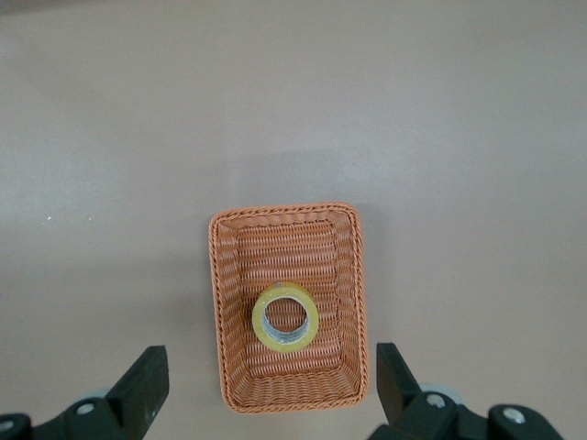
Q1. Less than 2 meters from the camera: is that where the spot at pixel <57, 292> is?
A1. yes

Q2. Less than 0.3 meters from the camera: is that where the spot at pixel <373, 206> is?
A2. no

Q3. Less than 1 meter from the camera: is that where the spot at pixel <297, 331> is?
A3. yes

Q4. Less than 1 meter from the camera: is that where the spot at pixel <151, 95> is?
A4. yes

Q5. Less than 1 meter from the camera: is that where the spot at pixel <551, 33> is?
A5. yes

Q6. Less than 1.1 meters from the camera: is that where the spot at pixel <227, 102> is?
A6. yes

